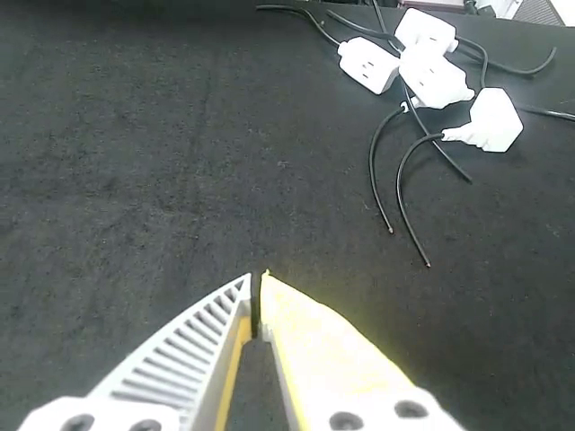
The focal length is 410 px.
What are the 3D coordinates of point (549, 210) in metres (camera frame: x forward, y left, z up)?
(0.303, -0.201, 0.000)

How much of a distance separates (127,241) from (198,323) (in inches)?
7.36

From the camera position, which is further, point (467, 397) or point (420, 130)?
point (420, 130)

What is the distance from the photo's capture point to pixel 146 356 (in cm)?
8.8

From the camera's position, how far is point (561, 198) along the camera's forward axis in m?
0.309

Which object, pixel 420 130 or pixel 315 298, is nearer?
pixel 315 298

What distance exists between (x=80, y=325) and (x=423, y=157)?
10.52 inches

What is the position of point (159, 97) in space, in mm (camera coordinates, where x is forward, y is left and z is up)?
(338, 98, 93)

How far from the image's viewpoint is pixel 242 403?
0.737ft

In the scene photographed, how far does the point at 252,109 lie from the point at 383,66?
114 millimetres

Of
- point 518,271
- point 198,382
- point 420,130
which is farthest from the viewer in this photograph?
point 420,130

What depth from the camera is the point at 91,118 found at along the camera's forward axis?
322 millimetres

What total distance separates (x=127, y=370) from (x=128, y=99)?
0.962 feet

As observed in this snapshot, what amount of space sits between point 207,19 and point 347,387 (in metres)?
0.392

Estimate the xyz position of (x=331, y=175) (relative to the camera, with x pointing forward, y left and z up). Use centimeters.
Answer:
(30.8, -4.1, 2.6)

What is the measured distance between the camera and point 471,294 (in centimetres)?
26.5

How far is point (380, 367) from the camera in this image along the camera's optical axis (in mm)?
84

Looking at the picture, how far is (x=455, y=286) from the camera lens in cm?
26.7

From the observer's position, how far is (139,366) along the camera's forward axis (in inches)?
3.37

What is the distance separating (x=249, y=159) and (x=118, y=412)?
25.1 cm

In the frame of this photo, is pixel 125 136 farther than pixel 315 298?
Yes

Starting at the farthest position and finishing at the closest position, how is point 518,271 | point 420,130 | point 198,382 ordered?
point 420,130
point 518,271
point 198,382

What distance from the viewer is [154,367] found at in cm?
8.6
